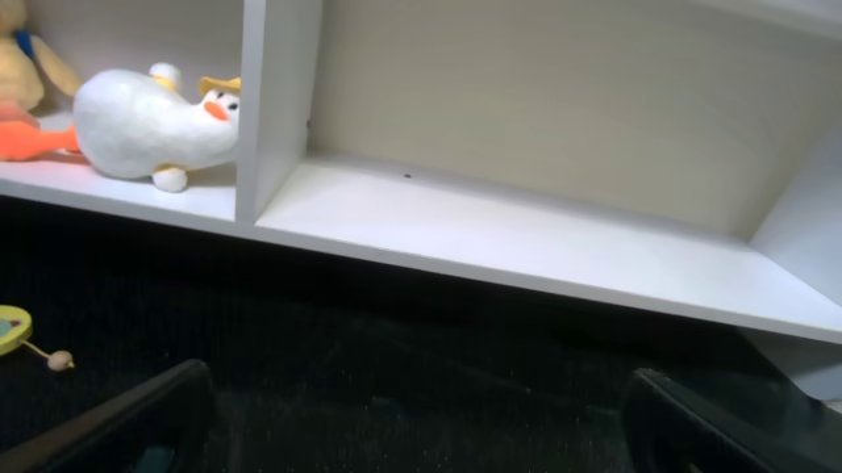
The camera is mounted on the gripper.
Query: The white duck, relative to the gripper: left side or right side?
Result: Left.
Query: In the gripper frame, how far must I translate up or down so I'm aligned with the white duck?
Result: Up: 0.6 cm.
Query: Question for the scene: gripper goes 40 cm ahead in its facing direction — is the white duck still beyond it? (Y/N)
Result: N.
